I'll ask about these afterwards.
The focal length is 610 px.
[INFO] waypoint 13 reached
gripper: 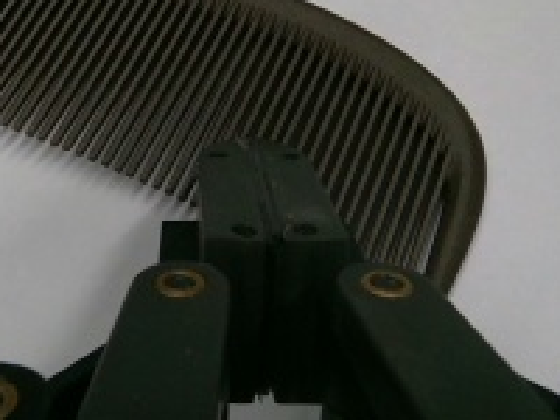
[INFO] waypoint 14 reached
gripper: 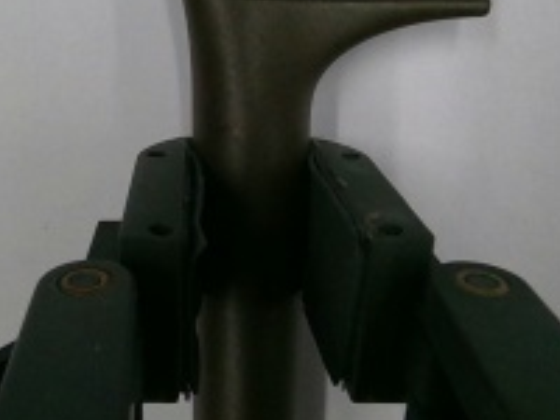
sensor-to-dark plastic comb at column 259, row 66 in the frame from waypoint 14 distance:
0.086 metres
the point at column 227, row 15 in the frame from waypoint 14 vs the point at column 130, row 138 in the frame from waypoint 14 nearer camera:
the point at column 227, row 15 in the frame from waypoint 14
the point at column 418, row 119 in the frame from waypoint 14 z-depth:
0.107 metres
